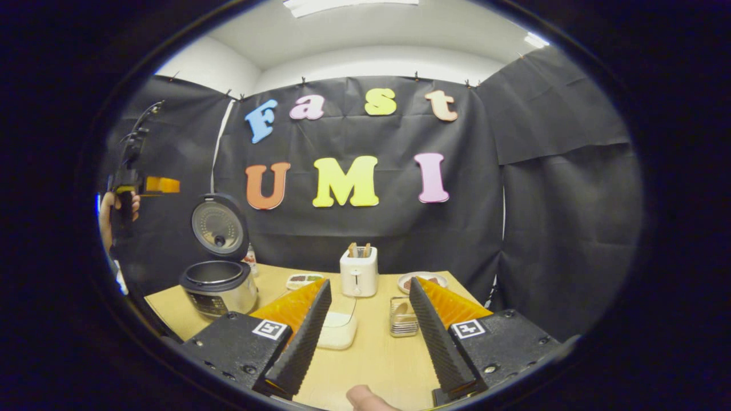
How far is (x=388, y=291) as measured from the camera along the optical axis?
0.637 metres

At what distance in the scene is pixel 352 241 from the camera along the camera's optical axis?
0.951 metres

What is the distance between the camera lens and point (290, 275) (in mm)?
738

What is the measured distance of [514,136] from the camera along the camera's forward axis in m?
0.712

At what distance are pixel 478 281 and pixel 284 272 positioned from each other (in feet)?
3.658

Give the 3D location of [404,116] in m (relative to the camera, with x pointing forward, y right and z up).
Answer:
(0.971, 0.230, 0.651)

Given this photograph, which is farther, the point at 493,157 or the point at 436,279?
the point at 493,157

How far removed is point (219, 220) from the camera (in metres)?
0.462

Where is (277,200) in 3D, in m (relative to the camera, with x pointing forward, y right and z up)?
(0.962, -0.516, 0.059)

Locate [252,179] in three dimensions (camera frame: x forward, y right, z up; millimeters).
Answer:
(954, -707, 211)

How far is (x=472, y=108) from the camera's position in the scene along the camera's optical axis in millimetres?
917

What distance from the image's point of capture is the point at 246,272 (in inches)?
17.24

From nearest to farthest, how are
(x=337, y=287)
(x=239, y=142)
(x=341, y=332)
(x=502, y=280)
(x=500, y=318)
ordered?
1. (x=500, y=318)
2. (x=341, y=332)
3. (x=337, y=287)
4. (x=502, y=280)
5. (x=239, y=142)

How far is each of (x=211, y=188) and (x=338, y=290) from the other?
100.1cm

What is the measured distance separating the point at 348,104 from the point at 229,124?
3.035ft

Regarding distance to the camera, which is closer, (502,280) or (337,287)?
(337,287)

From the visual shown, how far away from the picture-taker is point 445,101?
95.0cm

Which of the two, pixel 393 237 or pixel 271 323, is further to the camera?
pixel 393 237

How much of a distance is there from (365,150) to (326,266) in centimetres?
76.1

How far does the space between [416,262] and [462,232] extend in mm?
314

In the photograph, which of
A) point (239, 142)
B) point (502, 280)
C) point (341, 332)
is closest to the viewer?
point (341, 332)

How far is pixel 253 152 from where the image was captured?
0.962 m

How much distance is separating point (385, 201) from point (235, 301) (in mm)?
834
